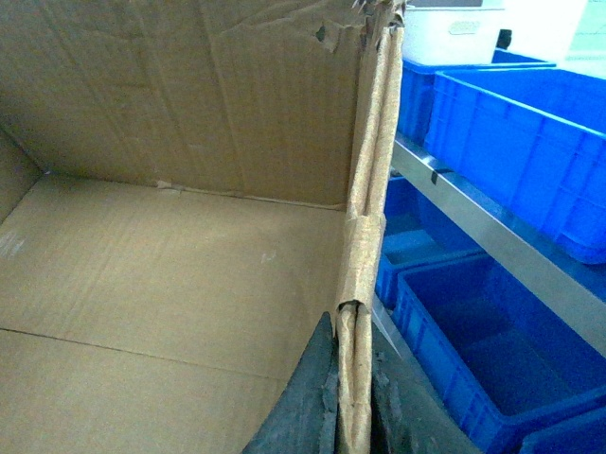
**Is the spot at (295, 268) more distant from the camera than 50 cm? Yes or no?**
No.

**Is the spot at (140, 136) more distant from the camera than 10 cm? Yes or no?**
Yes.

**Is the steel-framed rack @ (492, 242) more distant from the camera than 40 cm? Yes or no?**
Yes.

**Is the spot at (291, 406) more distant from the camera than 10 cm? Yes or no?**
No.

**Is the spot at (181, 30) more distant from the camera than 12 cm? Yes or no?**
Yes.

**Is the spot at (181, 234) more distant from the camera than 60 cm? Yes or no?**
No.

